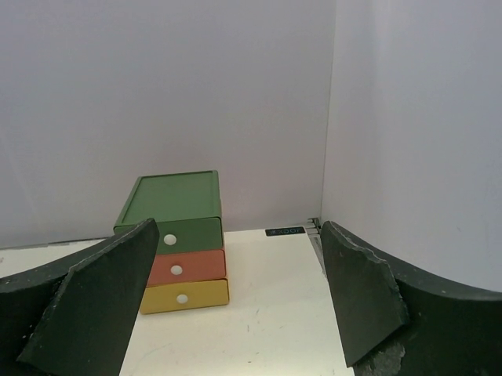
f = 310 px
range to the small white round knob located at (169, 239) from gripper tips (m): 0.42
